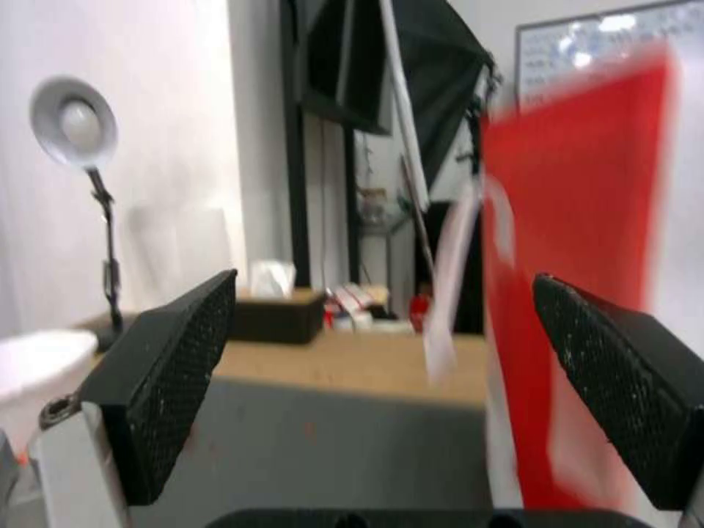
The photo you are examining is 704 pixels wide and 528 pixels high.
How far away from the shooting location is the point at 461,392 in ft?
1.90

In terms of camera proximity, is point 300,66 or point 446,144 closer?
point 300,66

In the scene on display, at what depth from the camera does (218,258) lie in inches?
34.48

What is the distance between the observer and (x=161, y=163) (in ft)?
3.04

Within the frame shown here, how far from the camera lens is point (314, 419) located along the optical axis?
1.740 feet

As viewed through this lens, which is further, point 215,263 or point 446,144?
point 446,144

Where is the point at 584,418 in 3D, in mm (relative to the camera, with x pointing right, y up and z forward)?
(99, -49, 151)

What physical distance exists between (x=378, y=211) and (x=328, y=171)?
69.2cm

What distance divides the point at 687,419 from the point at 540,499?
0.15 m

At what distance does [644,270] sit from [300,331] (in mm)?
689

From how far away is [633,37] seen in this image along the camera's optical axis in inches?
80.69

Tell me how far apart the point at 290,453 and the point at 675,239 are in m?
0.44

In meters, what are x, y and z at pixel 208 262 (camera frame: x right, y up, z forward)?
(-0.363, 0.006, 0.889)

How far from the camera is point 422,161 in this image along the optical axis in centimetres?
125.9

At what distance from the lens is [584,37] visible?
2099 mm

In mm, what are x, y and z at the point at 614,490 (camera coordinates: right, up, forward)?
(100, -65, 135)

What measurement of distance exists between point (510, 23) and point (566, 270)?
100.93 inches

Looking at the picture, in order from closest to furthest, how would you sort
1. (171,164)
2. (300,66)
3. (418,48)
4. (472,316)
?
(300,66) < (171,164) < (418,48) < (472,316)

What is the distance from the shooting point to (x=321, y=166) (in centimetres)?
118.8

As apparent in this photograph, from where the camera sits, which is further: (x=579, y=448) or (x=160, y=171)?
(x=160, y=171)

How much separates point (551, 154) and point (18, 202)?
1.46m

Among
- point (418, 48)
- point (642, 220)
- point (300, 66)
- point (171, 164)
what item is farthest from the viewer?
point (418, 48)

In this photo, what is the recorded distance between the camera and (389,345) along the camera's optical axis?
753 mm
